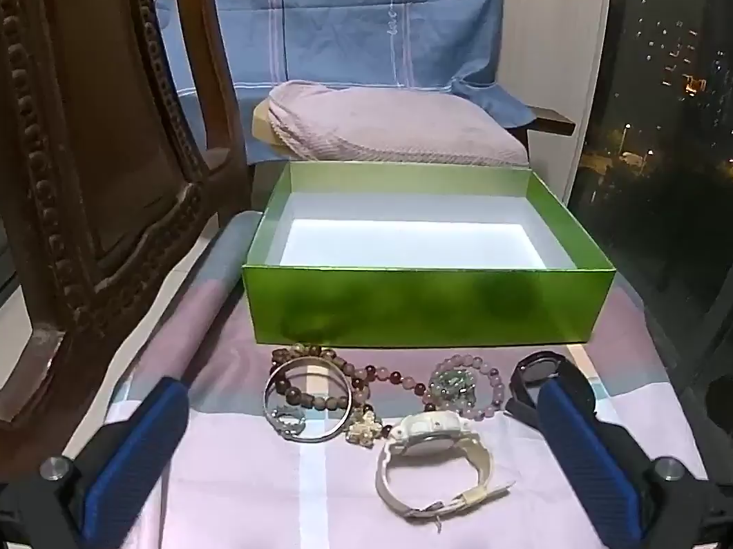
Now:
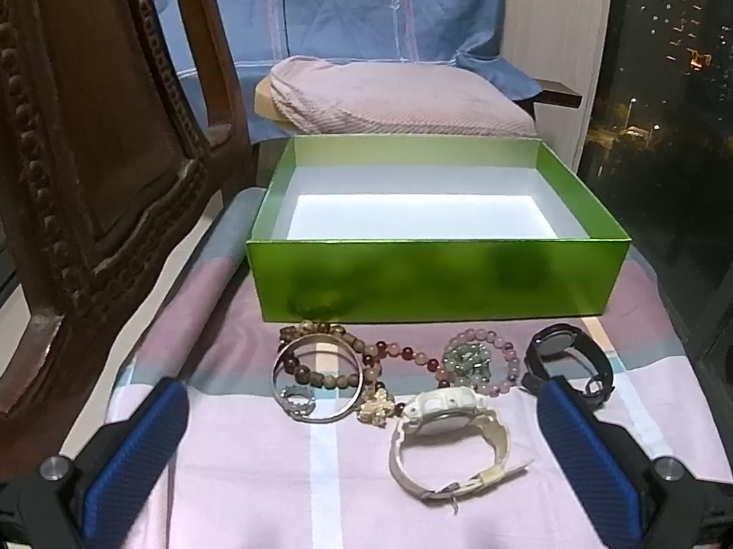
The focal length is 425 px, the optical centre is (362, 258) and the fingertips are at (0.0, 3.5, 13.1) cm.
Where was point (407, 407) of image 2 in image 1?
[394, 429]
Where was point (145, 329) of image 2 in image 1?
[142, 346]
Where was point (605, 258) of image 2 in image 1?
[591, 288]
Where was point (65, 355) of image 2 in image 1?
[66, 368]
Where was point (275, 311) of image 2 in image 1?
[268, 333]
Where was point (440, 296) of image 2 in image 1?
[428, 323]
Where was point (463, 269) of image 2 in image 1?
[452, 297]
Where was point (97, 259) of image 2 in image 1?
[98, 277]
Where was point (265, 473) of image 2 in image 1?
[256, 489]
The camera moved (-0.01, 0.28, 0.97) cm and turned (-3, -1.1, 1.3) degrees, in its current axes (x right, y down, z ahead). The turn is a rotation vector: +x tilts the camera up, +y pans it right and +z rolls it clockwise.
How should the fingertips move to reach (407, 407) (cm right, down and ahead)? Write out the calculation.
In image 1: (394, 429)
Lens distortion: small
Corrected for the turn = (394, 429) rotated by (3, 1.1, -1.3) degrees = (405, 403)
Shift in y = 403 - 407 = -4 px, too small to triangulate
Estimated depth: about 21.0 cm
Right of the camera: about 2.3 cm
Down from the camera: about 7.7 cm
From the fingertips = (right, down, depth) - fingertips = (2.3, 7.7, 21.0) - (0.0, 3.5, 13.1) = (2.3, 4.2, 7.9) cm
Between the fingers? no
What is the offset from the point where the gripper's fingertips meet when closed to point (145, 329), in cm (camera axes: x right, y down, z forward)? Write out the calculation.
In image 1: (142, 346)
Lens distortion: too large to triangulate
Estimated depth: about 27.2 cm
Right of the camera: about -15.5 cm
Down from the camera: about 5.0 cm
From the fingertips = (right, down, depth) - fingertips = (-15.5, 5.0, 27.2) - (0.0, 3.5, 13.1) = (-15.5, 1.5, 14.1) cm
Between the fingers? no
